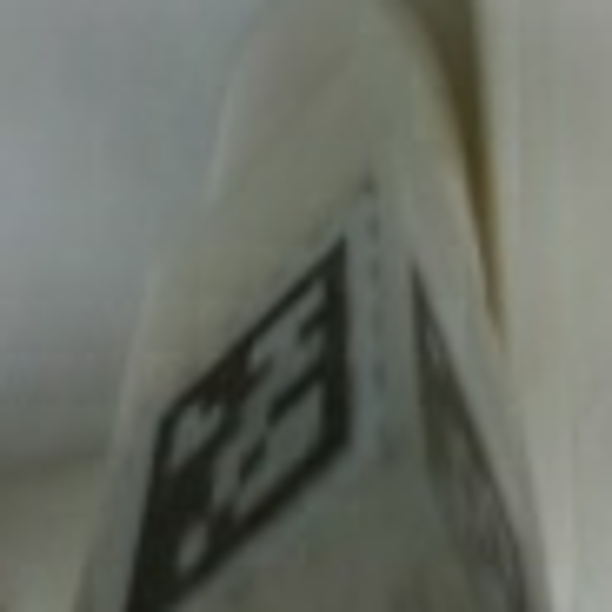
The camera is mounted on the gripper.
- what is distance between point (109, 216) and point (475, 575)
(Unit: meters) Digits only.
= 0.081
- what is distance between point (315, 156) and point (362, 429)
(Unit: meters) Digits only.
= 0.035
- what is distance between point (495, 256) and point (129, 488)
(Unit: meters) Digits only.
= 0.046
